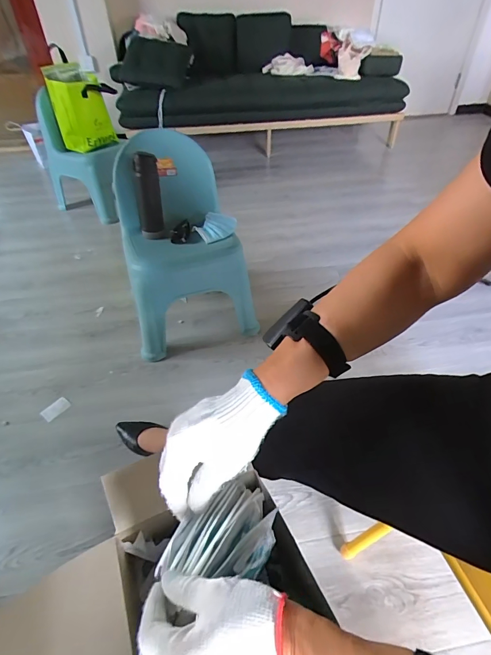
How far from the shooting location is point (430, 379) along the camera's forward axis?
0.438 meters

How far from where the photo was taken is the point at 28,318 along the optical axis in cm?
130.7

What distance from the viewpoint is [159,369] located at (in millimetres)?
1110

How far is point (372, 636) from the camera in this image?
25.50 inches

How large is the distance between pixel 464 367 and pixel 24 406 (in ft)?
4.452

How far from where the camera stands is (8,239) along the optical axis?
5.895ft

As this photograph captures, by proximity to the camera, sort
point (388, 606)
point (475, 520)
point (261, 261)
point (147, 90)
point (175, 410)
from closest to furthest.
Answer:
1. point (475, 520)
2. point (388, 606)
3. point (175, 410)
4. point (261, 261)
5. point (147, 90)

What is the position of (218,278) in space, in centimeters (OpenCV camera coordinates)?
(-8.2, -14.6, 106.7)

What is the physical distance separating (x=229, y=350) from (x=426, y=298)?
0.874 meters

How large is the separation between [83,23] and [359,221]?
195.6 centimetres

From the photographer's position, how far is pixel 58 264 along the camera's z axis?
1628 mm

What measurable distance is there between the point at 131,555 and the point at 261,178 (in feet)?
7.959

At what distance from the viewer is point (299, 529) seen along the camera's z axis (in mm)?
769

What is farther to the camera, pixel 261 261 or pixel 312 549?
pixel 261 261

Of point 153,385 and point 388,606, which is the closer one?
point 388,606

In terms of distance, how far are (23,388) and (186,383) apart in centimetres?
49.5

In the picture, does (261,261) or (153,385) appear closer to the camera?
(153,385)

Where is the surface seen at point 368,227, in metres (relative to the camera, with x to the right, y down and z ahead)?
(0.640, -0.517, 1.841)

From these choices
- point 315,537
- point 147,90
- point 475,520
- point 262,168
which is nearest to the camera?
point 475,520

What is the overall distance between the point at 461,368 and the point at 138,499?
42.92 inches

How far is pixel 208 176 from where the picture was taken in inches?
45.20

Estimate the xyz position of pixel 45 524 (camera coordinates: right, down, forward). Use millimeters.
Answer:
(-442, 433, 782)

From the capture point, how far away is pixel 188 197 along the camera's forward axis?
1170 mm
